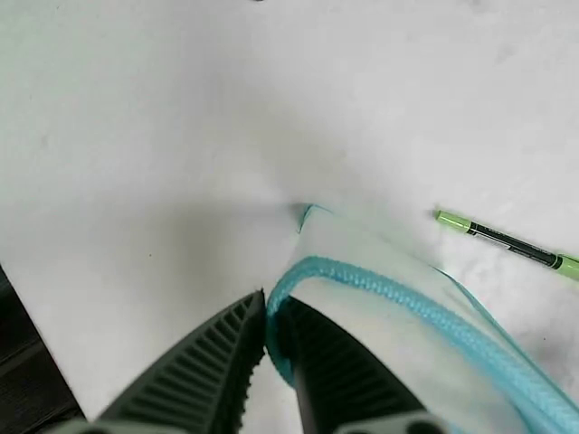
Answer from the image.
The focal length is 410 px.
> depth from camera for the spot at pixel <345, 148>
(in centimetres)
31.7
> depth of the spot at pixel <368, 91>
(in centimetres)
32.9
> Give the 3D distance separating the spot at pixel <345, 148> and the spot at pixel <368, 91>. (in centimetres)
5.3
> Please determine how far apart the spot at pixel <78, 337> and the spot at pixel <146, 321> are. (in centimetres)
4.9
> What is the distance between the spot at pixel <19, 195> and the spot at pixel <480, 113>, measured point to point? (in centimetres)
36.2
